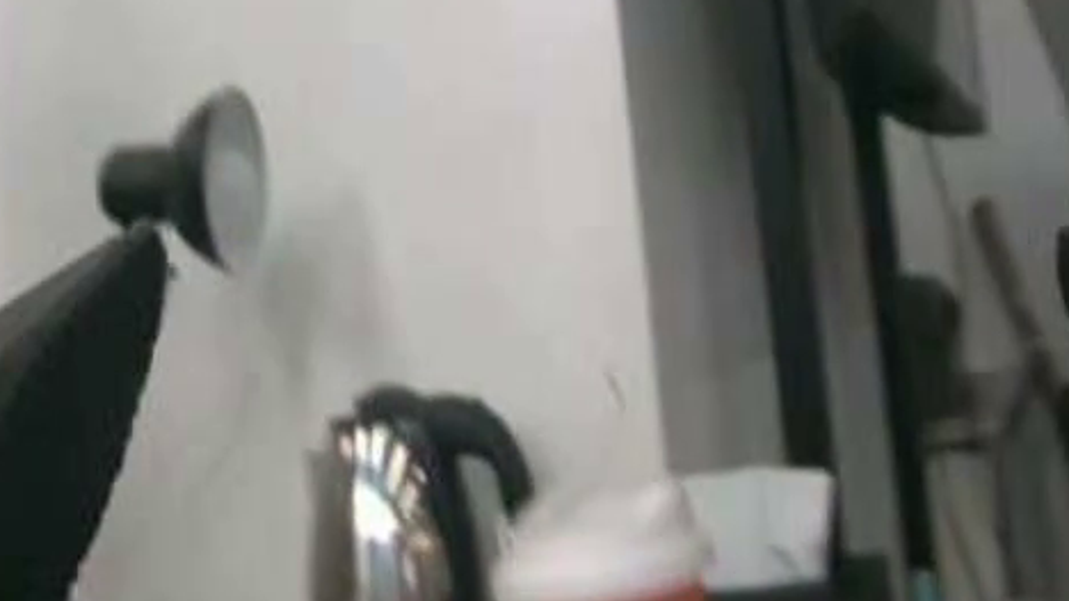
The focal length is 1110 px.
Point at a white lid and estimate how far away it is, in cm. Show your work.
Pixel: (588, 549)
Edge pixels: (501, 560), (701, 535)
Apparent span = sqrt((701 - 501)^2 + (560 - 535)^2) = 202 px
Real span ≈ 8.1 cm
Distance = focal length * real span / apparent span = 1110 * 8.1 / 202 = 44.5 cm
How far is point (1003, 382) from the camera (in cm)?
264.6
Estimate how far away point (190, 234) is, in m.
0.93
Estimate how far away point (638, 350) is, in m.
0.95
